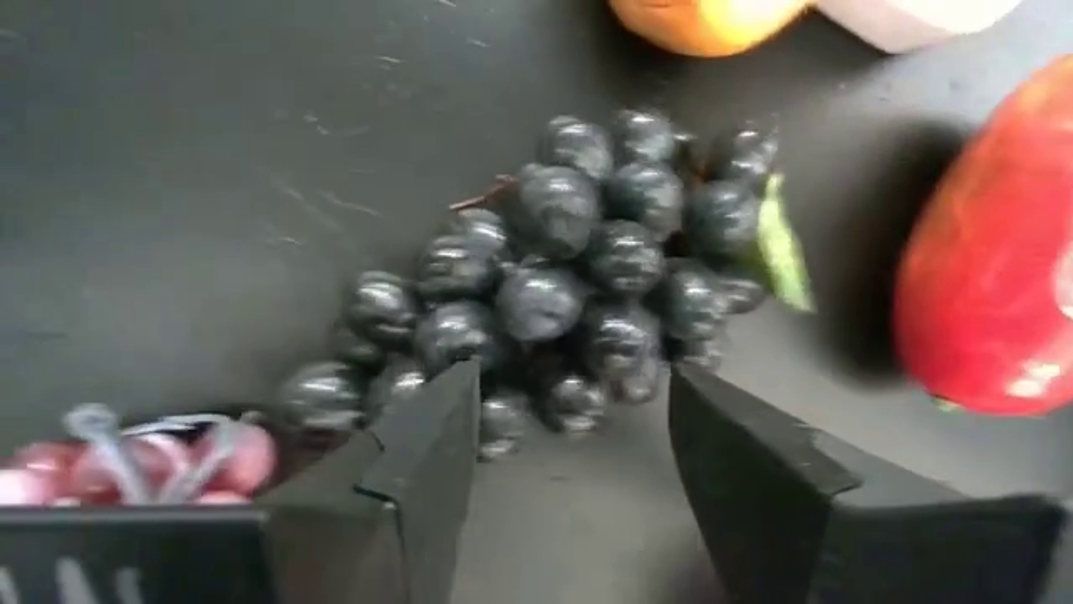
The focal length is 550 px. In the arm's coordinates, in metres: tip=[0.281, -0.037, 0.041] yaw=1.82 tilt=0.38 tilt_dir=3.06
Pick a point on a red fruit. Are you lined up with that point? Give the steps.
Red fruit: pixel (984, 274)
Spot straight below the gripper: (578, 385)
Offset right in the picture ≈ 0.109 m
Offset up in the picture ≈ 0.025 m
Picture right, in the arm's axes = (cos(yaw), sin(yaw)) = (cos(1.82), sin(1.82)) = (-0.247, 0.969)
Picture up, in the arm's axes = (-sin(yaw), cos(yaw)) = (-0.969, -0.247)
Move = offset right × picture right + offset up × picture up = 0.109 × (-0.247, 0.969) + 0.025 × (-0.969, -0.247) = (-0.051, 0.099) m
New position = tip + move = (0.281, -0.037) + (-0.051, 0.099) = (0.230, 0.062) m
Distance to move = √((-0.051)² + 0.099²) = 0.111 m
Lined up (within 0.02 m)? 0.111 ≥ 0.02, so no
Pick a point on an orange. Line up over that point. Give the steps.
Orange: pixel (701, 27)
Spot straight below the gripper: (578, 385)
Offset right in the picture ≈ 0.033 m
Offset up in the picture ≈ 0.085 m
Picture right, in the arm's axes = (cos(yaw), sin(yaw)) = (cos(1.82), sin(1.82)) = (-0.247, 0.969)
Picture up, in the arm's axes = (-sin(yaw), cos(yaw)) = (-0.969, -0.247)
Move = offset right × picture right + offset up × picture up = 0.033 × (-0.247, 0.969) + 0.085 × (-0.969, -0.247) = (-0.091, 0.011) m
New position = tip + move = (0.281, -0.037) + (-0.091, 0.011) = (0.190, -0.026) m
Distance to move = √((-0.091)² + 0.011²) = 0.092 m
Lined up before moving (within 0.02 m)? 0.092 ≥ 0.02, so no
